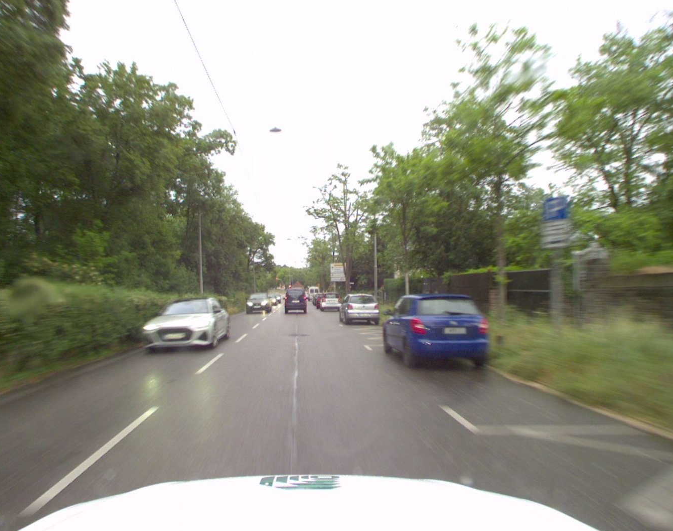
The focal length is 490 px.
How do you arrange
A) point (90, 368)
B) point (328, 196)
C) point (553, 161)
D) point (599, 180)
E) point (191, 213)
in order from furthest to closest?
1. point (191, 213)
2. point (328, 196)
3. point (599, 180)
4. point (553, 161)
5. point (90, 368)

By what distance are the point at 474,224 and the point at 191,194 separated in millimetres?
33584

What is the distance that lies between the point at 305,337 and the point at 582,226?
11237 millimetres

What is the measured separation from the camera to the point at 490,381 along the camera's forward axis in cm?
868

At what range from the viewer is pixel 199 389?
7.35 m

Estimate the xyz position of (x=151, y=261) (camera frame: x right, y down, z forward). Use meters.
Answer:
(-16.28, -0.28, 41.25)

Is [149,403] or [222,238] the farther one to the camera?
[222,238]

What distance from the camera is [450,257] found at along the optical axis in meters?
29.4

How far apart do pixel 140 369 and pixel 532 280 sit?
1438 cm

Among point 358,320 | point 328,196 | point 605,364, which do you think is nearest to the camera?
point 605,364

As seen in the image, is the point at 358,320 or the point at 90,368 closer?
the point at 90,368

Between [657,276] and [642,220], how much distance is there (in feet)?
30.9

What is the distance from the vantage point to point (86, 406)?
640 cm

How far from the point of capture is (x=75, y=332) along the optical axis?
10.8 metres

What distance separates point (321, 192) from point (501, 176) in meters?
40.0

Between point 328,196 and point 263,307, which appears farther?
point 328,196

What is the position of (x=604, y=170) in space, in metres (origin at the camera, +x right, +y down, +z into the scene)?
(14.63, -5.14, 28.90)

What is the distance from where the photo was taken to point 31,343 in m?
8.80

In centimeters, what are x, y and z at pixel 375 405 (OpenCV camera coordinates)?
(48, 186, 653)

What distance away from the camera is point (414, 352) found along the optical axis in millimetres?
9737

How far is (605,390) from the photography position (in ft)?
22.1

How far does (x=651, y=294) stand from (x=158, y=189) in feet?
92.7

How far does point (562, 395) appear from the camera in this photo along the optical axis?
7.19 metres
